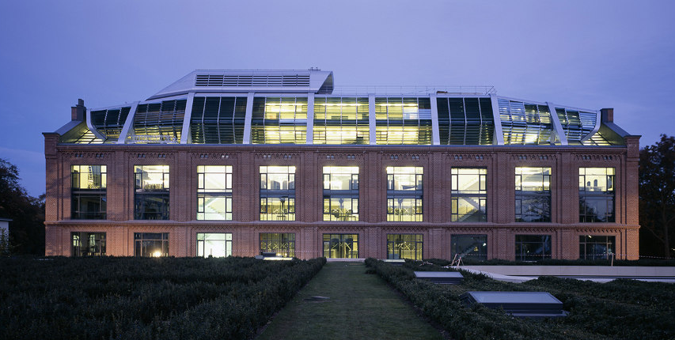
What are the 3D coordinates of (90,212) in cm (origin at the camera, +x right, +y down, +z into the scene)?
(-2292, 393, 4288)

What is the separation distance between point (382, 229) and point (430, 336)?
30.9 m

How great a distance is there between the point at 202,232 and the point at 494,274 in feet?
88.1

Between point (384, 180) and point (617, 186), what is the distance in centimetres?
2116

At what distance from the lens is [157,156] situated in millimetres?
42616

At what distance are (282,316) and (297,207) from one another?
2850cm

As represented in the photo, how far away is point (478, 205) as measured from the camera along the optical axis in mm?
42755

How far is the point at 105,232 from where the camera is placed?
139 feet

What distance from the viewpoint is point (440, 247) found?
41.9 metres

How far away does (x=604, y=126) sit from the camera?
150 ft

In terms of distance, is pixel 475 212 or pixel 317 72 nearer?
pixel 475 212

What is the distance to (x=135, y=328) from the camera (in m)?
9.13

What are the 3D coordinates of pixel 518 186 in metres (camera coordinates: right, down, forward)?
(16.74, 1.50, 42.60)

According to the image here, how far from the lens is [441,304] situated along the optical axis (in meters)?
13.2

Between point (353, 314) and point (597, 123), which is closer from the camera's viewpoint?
point (353, 314)

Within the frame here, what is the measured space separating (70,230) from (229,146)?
16542mm

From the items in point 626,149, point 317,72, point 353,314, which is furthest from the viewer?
point 317,72

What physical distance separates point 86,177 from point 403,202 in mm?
29565

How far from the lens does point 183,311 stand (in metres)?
13.2

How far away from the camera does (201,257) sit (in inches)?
1310

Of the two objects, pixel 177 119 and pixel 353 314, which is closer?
pixel 353 314

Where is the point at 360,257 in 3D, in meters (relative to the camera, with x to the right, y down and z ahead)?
(2.11, 8.02, 42.34)

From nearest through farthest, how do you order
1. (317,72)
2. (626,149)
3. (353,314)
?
(353,314) < (626,149) < (317,72)
